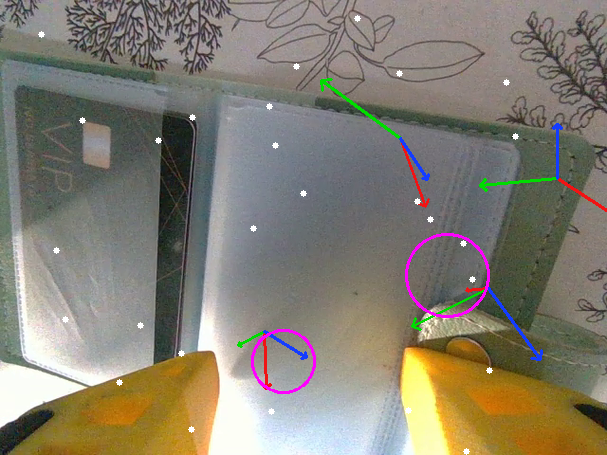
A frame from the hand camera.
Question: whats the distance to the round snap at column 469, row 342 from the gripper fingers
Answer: 0.038 meters.

